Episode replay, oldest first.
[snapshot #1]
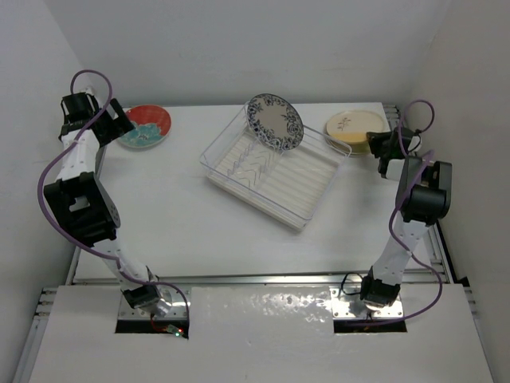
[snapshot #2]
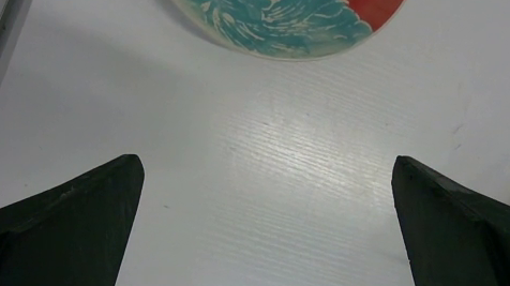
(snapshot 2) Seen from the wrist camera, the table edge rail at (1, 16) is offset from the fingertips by 18.2 cm to the left.
